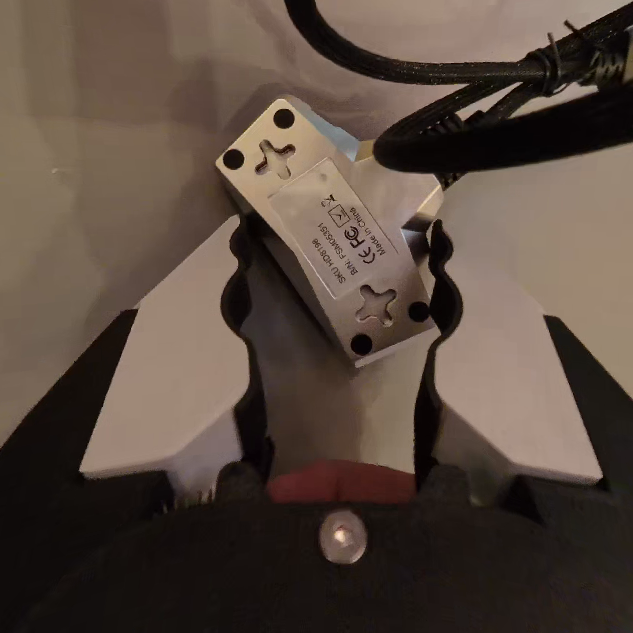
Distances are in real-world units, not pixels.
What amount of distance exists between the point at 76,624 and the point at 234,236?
9.1cm

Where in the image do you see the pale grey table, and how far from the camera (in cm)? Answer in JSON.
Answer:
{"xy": [17, 41], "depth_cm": 13.9}

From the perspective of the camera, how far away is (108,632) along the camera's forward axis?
0.049m

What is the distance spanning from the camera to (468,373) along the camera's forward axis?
78mm

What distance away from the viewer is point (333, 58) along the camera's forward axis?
4.06 inches

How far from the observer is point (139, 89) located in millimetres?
145

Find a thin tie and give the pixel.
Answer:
[551,62]

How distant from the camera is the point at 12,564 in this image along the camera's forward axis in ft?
0.189

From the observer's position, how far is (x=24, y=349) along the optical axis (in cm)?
14.4

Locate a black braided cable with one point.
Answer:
(536, 140)

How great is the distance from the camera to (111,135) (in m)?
0.145

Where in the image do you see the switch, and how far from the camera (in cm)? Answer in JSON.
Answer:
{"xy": [328, 238], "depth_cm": 13.3}

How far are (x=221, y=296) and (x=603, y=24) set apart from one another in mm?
143

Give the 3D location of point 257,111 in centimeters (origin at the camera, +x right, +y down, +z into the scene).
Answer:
(-2.3, -8.3, 15.2)

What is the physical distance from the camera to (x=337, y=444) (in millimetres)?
159

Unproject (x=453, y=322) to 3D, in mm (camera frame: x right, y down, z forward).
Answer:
(32, 1, 93)

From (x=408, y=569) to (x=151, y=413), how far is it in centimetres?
4.7

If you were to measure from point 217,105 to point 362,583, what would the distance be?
156 mm
